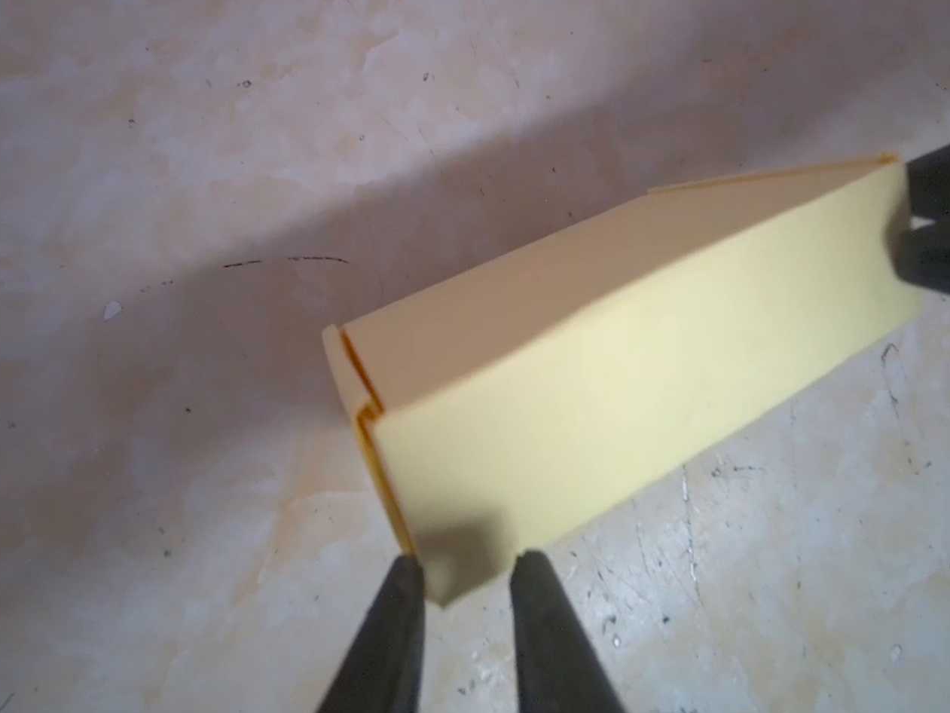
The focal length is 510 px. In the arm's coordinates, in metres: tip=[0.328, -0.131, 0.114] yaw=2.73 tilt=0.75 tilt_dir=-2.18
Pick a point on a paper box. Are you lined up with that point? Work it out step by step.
Paper box: pixel (636, 356)
Spot straight below the gripper: (466, 580)
Offset right in the image: about 0.037 m
Offset up in the image: about 0.041 m
Image right, in the arm's axes = (cos(yaw), sin(yaw)) = (cos(2.73), sin(2.73)) = (-0.916, 0.400)
Image up, in the arm's axes = (-sin(yaw), cos(yaw)) = (-0.400, -0.916)
Move = offset right * image right + offset up * image up = 0.037 * (-0.916, 0.400) + 0.041 * (-0.400, -0.916) = (-0.050, -0.023) m
New position = tip + move = (0.328, -0.131) + (-0.050, -0.023) = (0.278, -0.154) m
Distance to move = sqrt((-0.050)^2 + (-0.023)^2) = 0.055 m
Lined up (within 0.02 m)? 0.055 >= 0.02, so no
